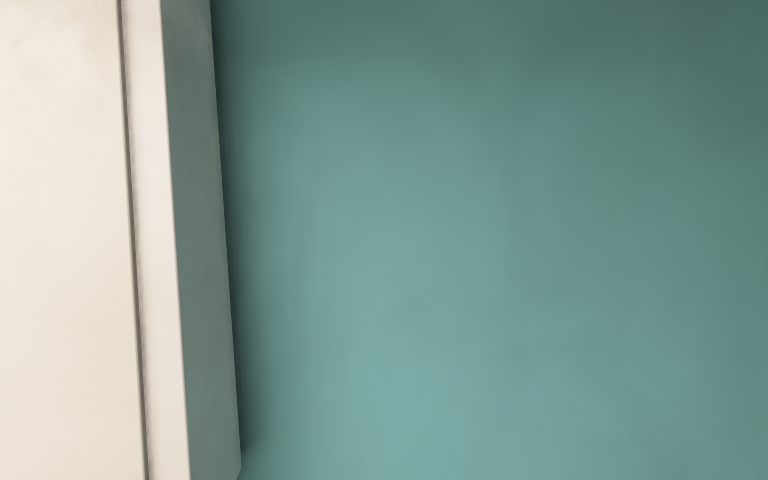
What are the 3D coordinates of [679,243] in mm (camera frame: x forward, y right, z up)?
(532, 561, -7)

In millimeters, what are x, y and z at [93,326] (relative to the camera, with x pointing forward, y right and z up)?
(223, -231, -69)

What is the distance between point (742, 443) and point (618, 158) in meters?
0.602

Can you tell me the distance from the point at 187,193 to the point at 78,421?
0.199 m

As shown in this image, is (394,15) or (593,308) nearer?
(394,15)

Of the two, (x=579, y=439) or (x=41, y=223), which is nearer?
(x=41, y=223)

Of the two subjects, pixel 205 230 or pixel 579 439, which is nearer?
pixel 205 230

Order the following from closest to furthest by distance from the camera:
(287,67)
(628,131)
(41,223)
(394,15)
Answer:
(41,223) → (287,67) → (394,15) → (628,131)

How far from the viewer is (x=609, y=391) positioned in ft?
1.595

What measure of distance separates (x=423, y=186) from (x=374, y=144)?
0.098m

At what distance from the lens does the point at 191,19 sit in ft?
1.017

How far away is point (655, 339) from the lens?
51.1 cm

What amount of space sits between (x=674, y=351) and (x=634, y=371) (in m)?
0.098

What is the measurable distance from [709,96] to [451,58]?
1.830 feet

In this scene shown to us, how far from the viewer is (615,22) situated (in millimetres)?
527

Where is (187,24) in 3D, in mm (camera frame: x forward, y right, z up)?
(299, -210, 230)

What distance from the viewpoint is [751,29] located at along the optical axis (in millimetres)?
599

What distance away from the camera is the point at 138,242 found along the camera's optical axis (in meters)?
0.236

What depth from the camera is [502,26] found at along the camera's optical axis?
47.8 centimetres

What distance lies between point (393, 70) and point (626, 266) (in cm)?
53.0

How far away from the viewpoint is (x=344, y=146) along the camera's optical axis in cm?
41.5

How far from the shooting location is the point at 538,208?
0.475 m

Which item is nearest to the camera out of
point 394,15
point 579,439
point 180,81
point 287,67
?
point 180,81
